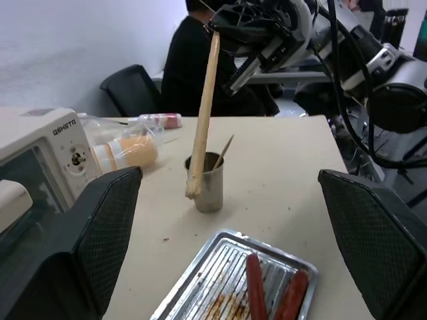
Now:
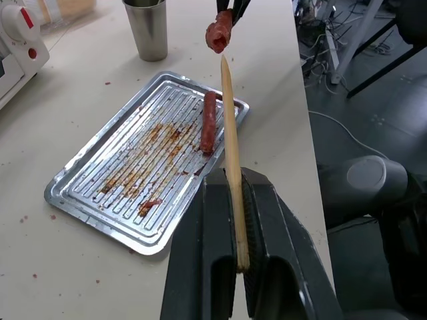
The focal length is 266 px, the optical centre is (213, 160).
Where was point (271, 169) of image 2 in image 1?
out of view
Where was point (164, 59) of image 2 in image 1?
[220, 210]
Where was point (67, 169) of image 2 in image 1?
out of view
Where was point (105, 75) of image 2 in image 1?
[163, 229]
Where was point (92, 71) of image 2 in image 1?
[151, 225]
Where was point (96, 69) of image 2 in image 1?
[155, 223]
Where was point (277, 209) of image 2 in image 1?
on the gripper
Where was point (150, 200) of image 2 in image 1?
out of view
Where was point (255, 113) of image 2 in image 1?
[326, 278]
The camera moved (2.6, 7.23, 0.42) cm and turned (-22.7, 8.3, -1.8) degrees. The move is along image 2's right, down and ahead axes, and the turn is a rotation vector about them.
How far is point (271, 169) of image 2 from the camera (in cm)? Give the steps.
Same point in image 1: out of view, so can't triangulate
Depth: about 29.7 cm
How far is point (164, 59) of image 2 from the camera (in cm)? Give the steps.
Same point in image 1: (220, 210)
Lens distortion: small
Without the rotation = (220, 210) rotated by (22.7, -8.3, 1.8) degrees = (181, 103)
Parallax in y = 103 - 59 = 44 px
Pixels from centre = 103 - 160 = -57 px
Depth = (focal length * move down - pixels from centre * move ahead) / parallax = (266 * 7.23 - (-57) * 0.42) / 44 = (1923.18 - (-23.94)) / 44 = 1947.12 / 44 = 44.3 cm
